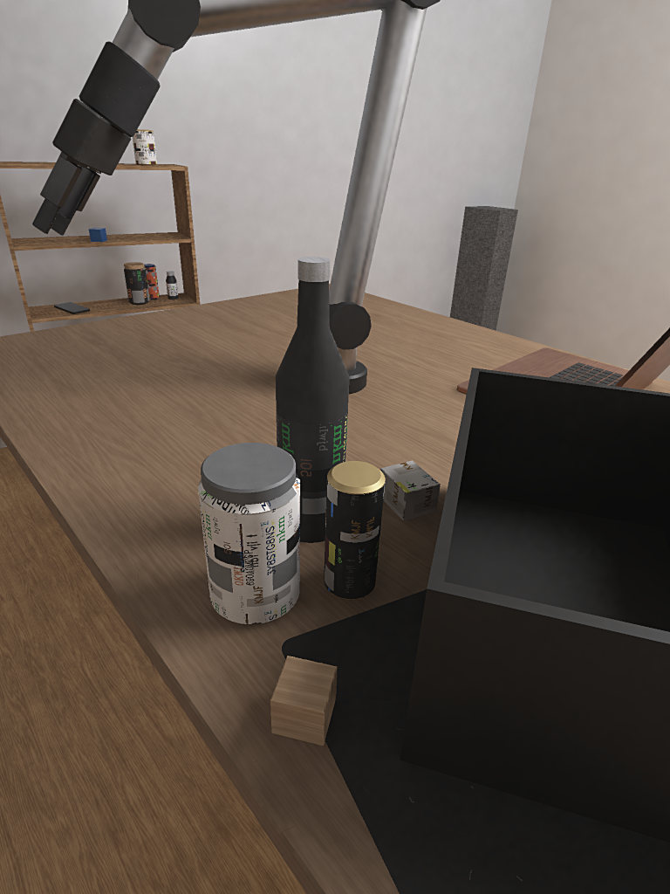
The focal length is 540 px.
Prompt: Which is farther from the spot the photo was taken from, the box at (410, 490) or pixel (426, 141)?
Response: pixel (426, 141)

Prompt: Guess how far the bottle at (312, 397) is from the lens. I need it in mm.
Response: approx. 519mm

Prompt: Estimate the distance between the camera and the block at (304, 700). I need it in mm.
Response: approx. 389mm

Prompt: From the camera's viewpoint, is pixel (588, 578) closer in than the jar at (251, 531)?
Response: no

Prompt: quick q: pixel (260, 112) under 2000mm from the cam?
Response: no

